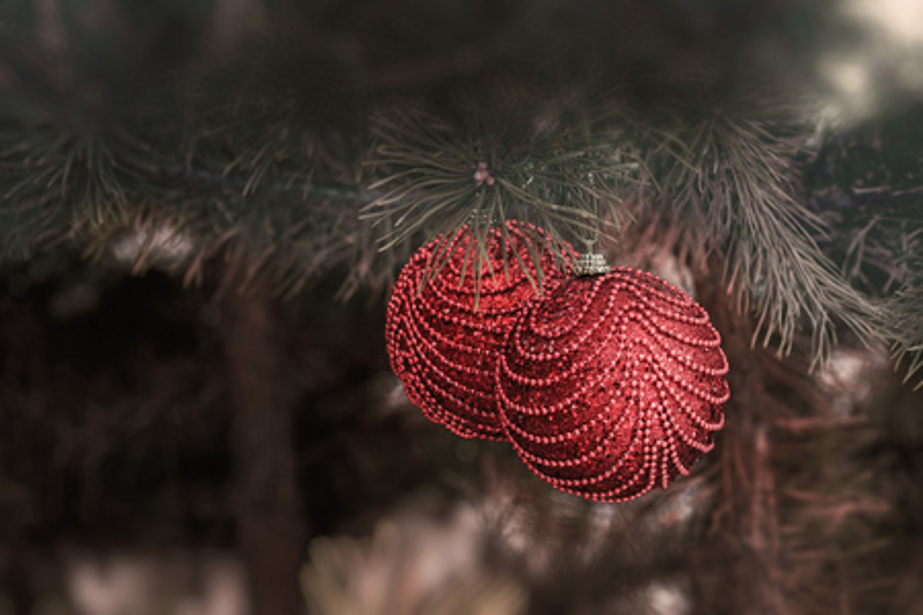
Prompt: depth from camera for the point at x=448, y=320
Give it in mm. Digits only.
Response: 486

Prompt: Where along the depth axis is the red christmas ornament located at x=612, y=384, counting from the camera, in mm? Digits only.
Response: 440

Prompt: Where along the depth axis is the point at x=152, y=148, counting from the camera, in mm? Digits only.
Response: 529

